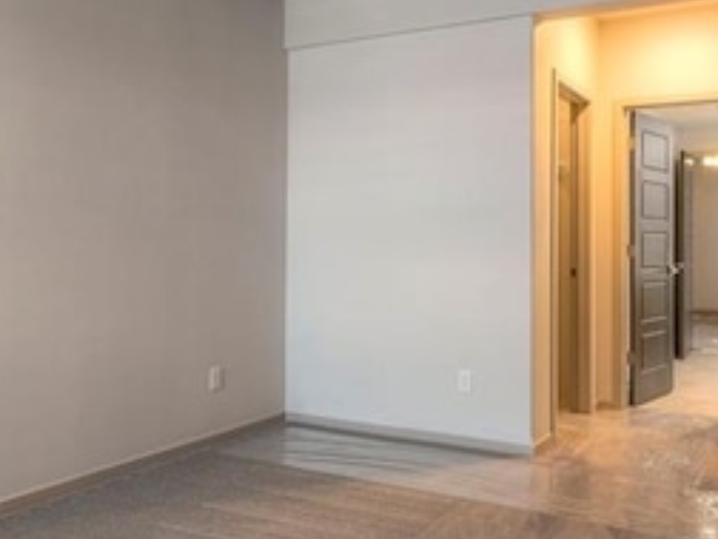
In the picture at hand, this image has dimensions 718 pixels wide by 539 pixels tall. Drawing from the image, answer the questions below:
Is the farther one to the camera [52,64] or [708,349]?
[708,349]

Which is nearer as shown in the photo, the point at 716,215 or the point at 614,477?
the point at 614,477

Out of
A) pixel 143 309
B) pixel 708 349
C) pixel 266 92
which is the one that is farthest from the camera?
pixel 708 349

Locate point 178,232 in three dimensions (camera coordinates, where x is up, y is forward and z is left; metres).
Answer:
(0.22, 4.12, 0.99)

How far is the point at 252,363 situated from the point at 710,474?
2737mm

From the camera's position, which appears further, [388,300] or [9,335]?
[388,300]

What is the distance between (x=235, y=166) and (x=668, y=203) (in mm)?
3507

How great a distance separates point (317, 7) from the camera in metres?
4.70

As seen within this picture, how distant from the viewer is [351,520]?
10.5 feet

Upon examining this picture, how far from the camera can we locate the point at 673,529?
9.73 feet

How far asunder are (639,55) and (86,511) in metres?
4.39

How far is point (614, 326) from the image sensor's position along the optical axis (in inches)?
201

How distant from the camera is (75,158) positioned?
11.7 feet

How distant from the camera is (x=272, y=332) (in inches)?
190

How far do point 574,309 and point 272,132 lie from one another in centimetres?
241

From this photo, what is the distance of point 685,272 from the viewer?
7.00m

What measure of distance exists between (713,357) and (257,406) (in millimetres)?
4966

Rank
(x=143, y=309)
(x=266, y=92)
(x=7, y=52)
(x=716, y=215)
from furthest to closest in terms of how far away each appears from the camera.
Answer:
(x=716, y=215) > (x=266, y=92) > (x=143, y=309) > (x=7, y=52)

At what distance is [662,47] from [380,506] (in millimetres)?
3604

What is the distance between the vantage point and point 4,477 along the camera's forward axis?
336 cm

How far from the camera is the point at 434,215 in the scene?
4.37 metres

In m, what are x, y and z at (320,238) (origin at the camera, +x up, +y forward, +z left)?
(0.22, 4.81, 0.22)

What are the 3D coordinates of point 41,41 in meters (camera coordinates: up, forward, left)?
(1.06, 3.39, 1.44)
